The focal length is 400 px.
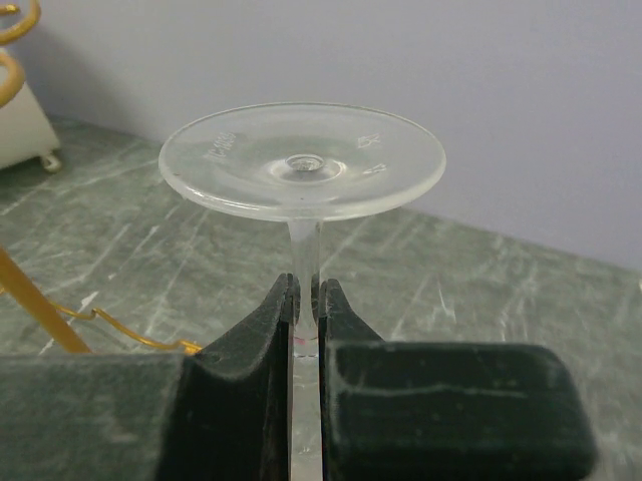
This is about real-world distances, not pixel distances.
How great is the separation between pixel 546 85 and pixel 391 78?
0.495 feet

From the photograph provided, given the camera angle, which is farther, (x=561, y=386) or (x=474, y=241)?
(x=474, y=241)

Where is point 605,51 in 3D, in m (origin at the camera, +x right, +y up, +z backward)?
(0.232, 0.156, -0.326)

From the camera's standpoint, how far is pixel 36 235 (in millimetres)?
528

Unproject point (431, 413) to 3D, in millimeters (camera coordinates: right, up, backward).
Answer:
(8, -14, -30)

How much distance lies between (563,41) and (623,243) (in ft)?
0.832

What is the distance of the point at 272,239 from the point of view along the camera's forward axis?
0.519 meters

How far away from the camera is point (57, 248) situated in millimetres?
514

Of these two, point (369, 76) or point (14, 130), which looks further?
point (14, 130)

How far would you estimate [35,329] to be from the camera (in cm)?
43.5

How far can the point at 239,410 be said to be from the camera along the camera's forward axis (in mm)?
58

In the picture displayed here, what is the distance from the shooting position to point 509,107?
395mm

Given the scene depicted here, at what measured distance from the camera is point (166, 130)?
64.5 cm

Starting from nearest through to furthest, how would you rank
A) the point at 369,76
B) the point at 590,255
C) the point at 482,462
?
1. the point at 482,462
2. the point at 369,76
3. the point at 590,255

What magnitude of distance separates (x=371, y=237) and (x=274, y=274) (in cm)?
13.5

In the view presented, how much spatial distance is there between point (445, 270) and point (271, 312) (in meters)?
0.403

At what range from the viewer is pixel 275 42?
450 mm

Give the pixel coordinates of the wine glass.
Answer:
(302,161)
